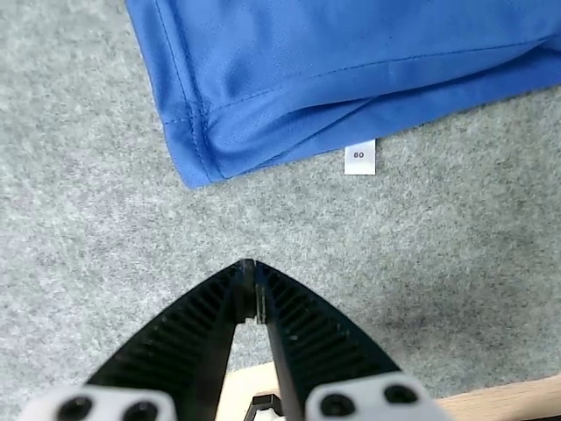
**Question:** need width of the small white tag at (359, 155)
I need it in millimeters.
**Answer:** Best guess: 14 mm.

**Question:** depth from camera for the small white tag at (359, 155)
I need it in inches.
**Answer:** 7.5 in or so.

